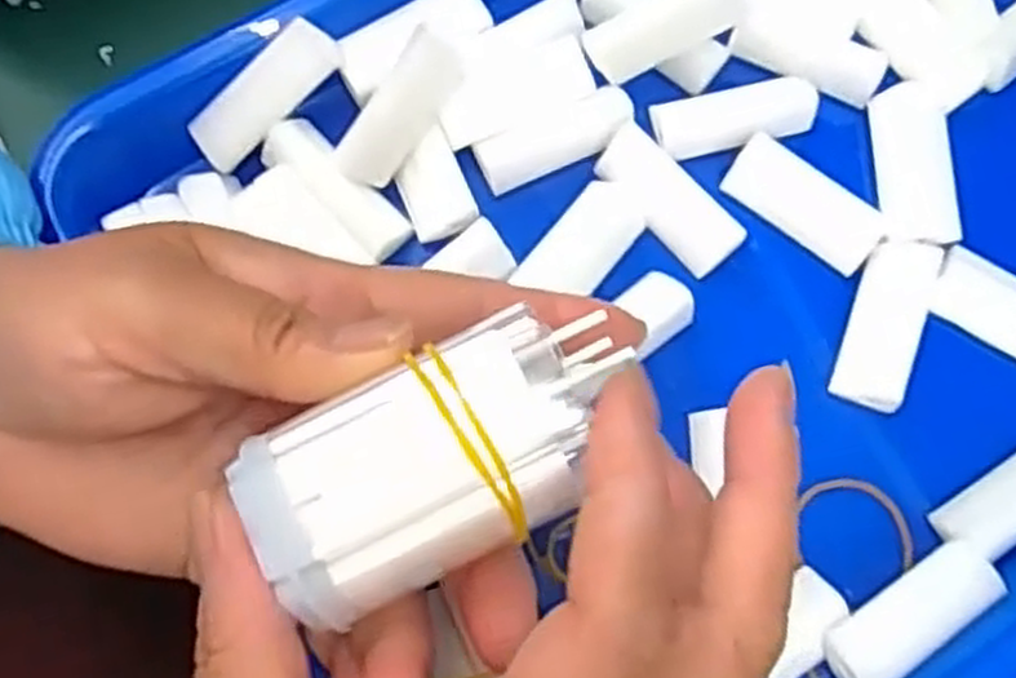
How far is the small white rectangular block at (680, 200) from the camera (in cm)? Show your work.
Endpoints: (609, 142), (726, 258)
Physical size ≈ 4.7 cm
Apparent size = √((726 - 609)² + (258 - 142)²) = 165 px
Focal length ≈ 1000 px
Distance from the camera = focal length · physical size / apparent size = 1000 · 4.7 / 165 = 28.5 cm
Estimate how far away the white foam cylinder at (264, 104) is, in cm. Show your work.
Endpoints: (201, 154), (326, 33)
Physical size ≈ 4.8 cm
Apparent size = √((326 - 201)² + (154 - 33)²) = 174 px
Distance from the camera = focal length · physical size / apparent size = 1000 · 4.8 / 174 = 27.6 cm
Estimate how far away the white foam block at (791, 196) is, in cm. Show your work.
Endpoints: (736, 155), (872, 251)
Physical size ≈ 4.7 cm
Apparent size = √((872 - 736)² + (251 - 155)²) = 166 px
Distance from the camera = focal length · physical size / apparent size = 1000 · 4.7 / 166 = 28.3 cm
